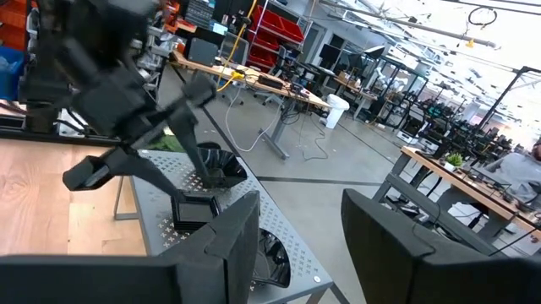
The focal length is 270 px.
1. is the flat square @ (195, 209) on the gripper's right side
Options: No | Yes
No
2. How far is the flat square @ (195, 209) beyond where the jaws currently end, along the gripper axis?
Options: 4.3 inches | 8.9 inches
8.9 inches
